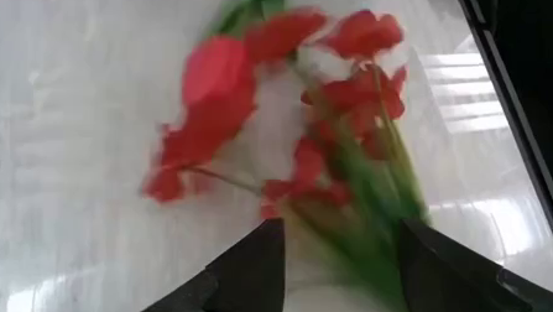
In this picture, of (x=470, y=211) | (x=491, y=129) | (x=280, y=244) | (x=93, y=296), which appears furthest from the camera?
(x=491, y=129)

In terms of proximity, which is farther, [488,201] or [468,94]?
[468,94]

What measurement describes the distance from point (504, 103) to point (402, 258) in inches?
8.05

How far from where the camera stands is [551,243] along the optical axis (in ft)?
0.704

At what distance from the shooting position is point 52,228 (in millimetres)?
164

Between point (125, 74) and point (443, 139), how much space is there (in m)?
0.174

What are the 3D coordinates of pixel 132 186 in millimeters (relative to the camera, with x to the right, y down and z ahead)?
(-62, 13, 178)

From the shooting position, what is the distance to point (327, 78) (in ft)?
0.733

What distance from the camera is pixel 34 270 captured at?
0.512ft

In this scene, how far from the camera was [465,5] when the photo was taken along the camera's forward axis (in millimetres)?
284

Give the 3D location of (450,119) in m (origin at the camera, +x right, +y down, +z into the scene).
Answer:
(0.105, -0.022, 0.235)

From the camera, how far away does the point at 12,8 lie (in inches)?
7.83

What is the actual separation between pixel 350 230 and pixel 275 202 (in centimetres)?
3.8

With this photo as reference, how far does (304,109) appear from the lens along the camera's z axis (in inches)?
8.37

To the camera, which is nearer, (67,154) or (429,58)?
(67,154)

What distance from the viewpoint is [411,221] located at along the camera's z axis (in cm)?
10.1

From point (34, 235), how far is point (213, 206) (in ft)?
0.229

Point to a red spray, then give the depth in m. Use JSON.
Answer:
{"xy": [338, 128], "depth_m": 0.204}
